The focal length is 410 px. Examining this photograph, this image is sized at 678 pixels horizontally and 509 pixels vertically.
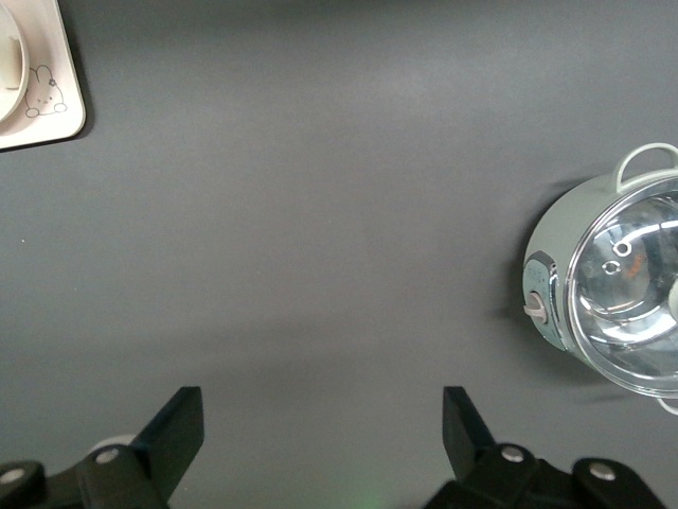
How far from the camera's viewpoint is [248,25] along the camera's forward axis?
0.529 metres

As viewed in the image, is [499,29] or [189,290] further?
[189,290]

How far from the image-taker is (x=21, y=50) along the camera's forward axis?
54.8cm

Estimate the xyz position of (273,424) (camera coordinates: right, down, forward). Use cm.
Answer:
(-10.4, 25.8, 62.7)

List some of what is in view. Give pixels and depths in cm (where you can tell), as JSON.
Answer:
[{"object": "bear drawing", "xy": [39, 93], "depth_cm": 55.8}, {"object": "glass lid", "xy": [625, 285]}, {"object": "plate", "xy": [10, 64]}]

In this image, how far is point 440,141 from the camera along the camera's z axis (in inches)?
21.26

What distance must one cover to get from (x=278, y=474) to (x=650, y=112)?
2.407 feet

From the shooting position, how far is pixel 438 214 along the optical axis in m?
0.557

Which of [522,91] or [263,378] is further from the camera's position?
[263,378]

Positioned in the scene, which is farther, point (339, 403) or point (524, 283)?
point (339, 403)

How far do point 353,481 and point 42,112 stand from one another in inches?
27.67

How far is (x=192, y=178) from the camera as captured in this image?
56.7 centimetres

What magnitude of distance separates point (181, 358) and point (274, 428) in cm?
17.8

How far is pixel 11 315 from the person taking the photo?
618 millimetres

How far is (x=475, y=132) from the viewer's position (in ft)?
1.757

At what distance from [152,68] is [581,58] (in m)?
0.558

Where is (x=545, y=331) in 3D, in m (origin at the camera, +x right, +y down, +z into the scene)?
(0.248, 0.092, 0.498)

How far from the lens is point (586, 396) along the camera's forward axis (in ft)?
1.934
